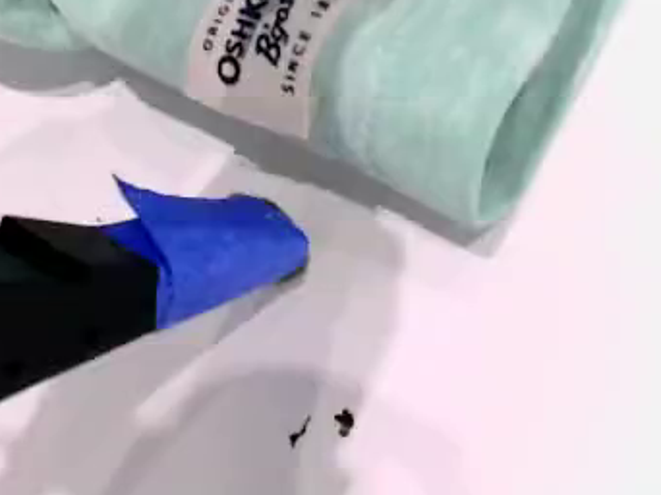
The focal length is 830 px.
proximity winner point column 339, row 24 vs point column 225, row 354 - Point column 339, row 24.
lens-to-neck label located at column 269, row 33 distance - 113mm.
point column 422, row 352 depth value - 119mm.
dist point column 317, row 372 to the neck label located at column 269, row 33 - 54mm.
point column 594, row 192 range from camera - 115mm.
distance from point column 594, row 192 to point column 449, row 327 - 29mm.
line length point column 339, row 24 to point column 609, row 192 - 45mm.
